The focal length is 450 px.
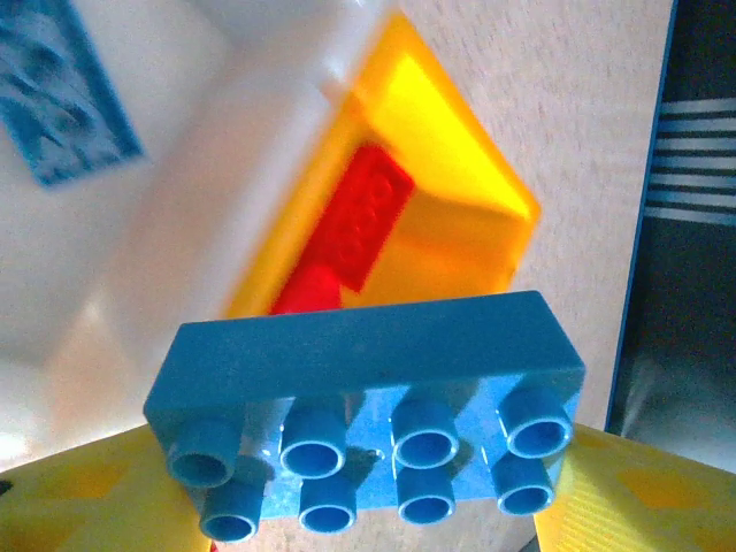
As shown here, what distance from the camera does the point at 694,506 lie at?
61 millimetres

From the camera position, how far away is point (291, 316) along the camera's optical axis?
0.076 metres

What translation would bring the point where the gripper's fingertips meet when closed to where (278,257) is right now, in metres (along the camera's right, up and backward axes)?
(-0.026, 0.039, -0.032)

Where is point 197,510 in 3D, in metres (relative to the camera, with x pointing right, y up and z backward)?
(-0.030, -0.041, -0.077)

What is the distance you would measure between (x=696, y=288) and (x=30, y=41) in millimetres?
580

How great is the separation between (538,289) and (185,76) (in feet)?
1.026

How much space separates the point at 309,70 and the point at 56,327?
4.98 inches

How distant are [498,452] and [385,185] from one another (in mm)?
158

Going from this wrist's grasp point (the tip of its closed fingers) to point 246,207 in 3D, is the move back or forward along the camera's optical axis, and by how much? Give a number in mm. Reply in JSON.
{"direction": "forward", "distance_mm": 30}

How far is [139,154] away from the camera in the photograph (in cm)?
14.3

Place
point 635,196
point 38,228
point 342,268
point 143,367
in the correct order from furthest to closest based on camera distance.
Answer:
1. point 635,196
2. point 342,268
3. point 38,228
4. point 143,367

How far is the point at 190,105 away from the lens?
0.561ft

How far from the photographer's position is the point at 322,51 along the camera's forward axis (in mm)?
127

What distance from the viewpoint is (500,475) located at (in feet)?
0.241

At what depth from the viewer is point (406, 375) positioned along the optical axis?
6.4cm

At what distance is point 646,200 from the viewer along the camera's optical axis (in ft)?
1.646

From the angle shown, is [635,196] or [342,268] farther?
[635,196]

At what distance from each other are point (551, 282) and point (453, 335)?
1.155 feet

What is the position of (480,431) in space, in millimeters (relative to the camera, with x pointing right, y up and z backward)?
(17, -24, -69)

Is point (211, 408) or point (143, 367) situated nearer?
point (211, 408)

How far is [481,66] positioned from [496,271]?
0.476ft

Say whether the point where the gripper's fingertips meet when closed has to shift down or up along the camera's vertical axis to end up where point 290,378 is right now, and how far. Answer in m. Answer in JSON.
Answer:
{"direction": "up", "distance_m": 0.019}

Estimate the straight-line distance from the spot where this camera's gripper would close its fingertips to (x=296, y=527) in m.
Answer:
0.207

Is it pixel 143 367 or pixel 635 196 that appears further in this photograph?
pixel 635 196

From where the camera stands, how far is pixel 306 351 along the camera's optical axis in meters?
0.069

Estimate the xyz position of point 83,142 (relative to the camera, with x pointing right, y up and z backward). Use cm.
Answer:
(-8.6, 4.0, -13.4)

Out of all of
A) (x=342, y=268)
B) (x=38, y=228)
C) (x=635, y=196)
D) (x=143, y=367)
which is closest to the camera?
(x=143, y=367)
